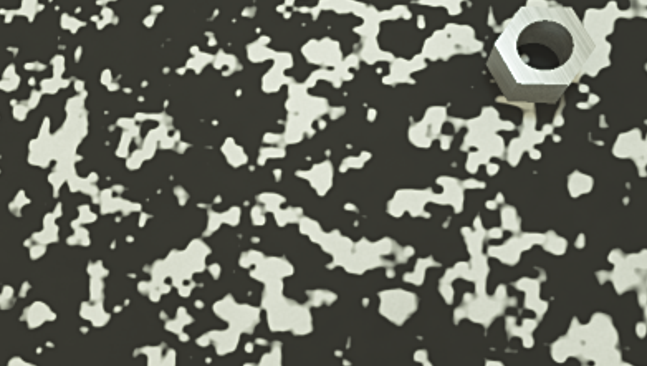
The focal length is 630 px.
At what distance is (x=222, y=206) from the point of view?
0.528 ft

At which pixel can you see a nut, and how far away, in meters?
(548, 33), 0.165 meters

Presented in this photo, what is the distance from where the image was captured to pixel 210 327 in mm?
152

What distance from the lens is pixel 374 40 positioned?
173 mm

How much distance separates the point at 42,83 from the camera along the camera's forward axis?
17.4cm

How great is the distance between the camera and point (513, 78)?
0.16m
